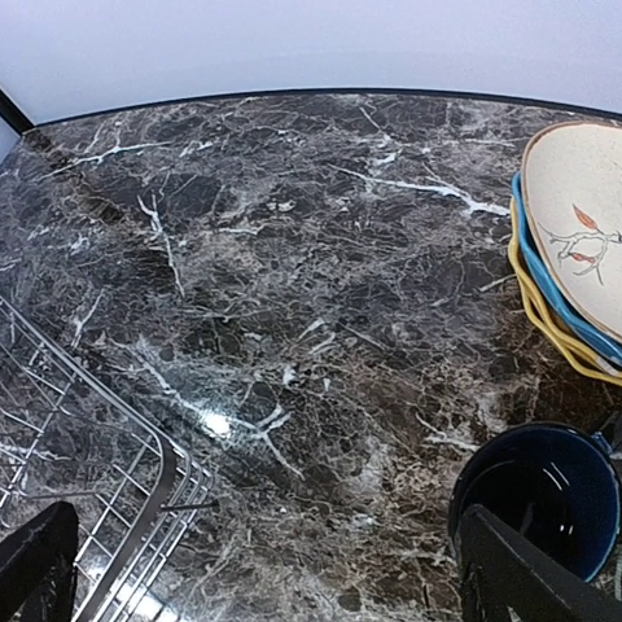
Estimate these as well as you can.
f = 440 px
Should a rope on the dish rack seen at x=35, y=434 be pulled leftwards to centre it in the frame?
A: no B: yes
A

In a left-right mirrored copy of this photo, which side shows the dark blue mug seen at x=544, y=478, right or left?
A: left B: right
A

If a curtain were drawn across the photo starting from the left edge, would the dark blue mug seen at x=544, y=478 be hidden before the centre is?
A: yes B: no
B

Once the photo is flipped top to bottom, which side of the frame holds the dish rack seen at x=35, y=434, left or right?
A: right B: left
B

